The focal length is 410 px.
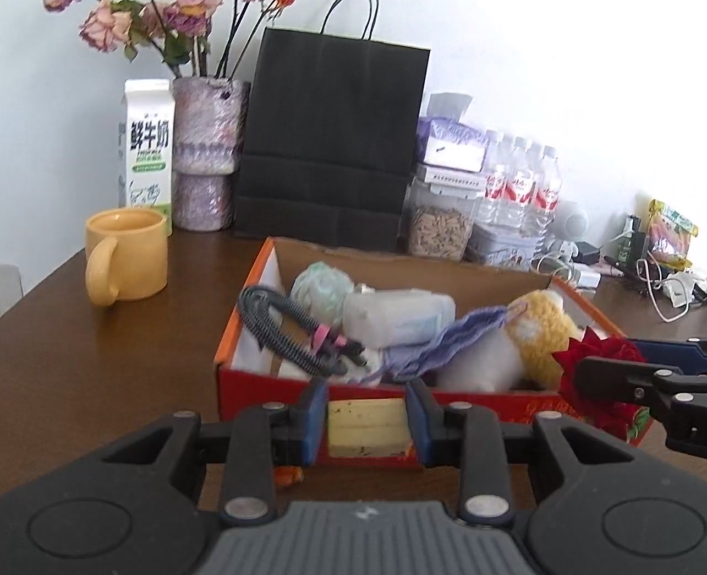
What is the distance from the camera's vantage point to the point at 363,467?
0.247 m

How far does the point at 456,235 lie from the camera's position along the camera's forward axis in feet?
2.122

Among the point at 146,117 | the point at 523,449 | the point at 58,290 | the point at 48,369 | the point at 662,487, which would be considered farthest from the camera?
the point at 146,117

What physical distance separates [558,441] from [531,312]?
0.224 metres

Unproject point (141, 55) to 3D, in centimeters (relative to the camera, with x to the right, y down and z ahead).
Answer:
(-38.3, -41.1, 57.7)

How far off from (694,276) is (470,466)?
3.674 feet

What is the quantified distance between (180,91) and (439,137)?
0.391 m

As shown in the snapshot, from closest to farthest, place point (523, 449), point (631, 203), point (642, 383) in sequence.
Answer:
point (523, 449), point (642, 383), point (631, 203)

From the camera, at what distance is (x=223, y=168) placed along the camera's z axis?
0.582 metres

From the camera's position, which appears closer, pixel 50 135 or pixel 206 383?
pixel 206 383

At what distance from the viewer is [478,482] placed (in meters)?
0.065

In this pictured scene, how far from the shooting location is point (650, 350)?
0.573 ft

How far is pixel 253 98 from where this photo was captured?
1.798ft

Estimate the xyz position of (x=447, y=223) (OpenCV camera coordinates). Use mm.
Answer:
(149, -101, 637)

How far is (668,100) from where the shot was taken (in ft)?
2.198

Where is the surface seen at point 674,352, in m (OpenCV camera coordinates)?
(0.167, 0.034, 0.165)

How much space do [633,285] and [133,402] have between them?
88.1 cm

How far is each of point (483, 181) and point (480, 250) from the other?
12.8 centimetres

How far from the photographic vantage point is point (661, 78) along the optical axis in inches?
25.53

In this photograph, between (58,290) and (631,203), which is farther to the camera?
(631,203)

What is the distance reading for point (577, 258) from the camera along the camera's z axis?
75.6cm

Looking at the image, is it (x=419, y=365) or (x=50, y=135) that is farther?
(x=50, y=135)

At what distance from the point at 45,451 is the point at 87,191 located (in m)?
0.638
